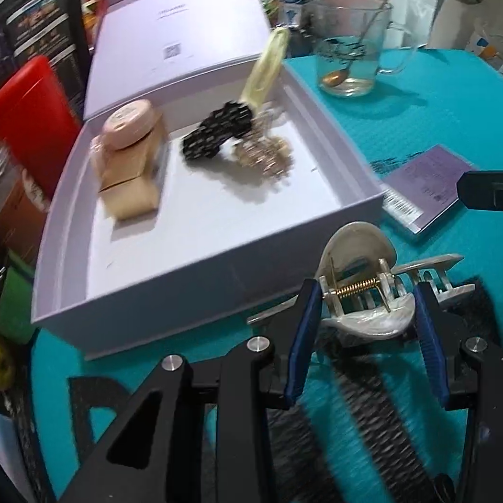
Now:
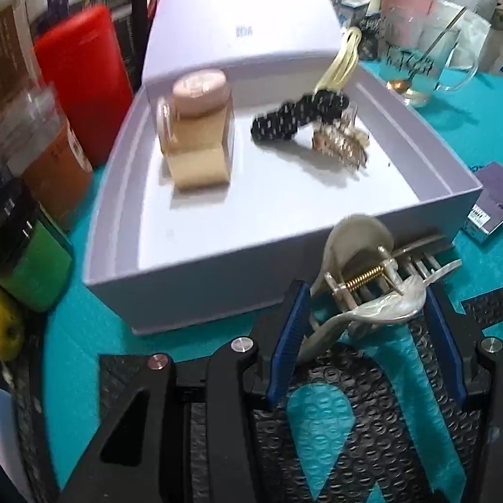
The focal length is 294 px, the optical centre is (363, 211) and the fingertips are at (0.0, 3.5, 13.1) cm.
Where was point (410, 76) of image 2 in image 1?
[347, 65]
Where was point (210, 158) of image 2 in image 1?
[139, 187]
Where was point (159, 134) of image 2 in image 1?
[95, 170]
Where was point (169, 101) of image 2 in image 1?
[101, 137]
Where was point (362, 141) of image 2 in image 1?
[281, 149]
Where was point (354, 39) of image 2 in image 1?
[280, 39]
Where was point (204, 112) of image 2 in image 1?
[131, 143]
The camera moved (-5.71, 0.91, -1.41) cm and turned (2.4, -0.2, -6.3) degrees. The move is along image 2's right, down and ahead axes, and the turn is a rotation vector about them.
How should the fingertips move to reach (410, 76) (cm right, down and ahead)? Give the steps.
Same point in image 1: (347, 65)
Lens distortion: too large to triangulate
Estimated depth ≈ 30.8 cm
Right of the camera ≈ 5.4 cm
Down from the camera ≈ -15.5 cm
Offset = (right, down, depth) − fingertips = (5.4, -15.5, 30.8) − (0.0, 3.5, 13.1) = (5.4, -19.0, 17.7) cm
Between the fingers? no
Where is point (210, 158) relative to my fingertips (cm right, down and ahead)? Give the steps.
Same point in image 1: (139, 187)
Lens distortion: too large to triangulate
Estimated depth ≈ 18.4 cm
Right of the camera ≈ -10.7 cm
Down from the camera ≈ -3.8 cm
Offset = (right, down, depth) − fingertips = (-10.7, -3.8, 18.4) − (0.0, 3.5, 13.1) = (-10.7, -7.3, 5.3) cm
Between the fingers? no
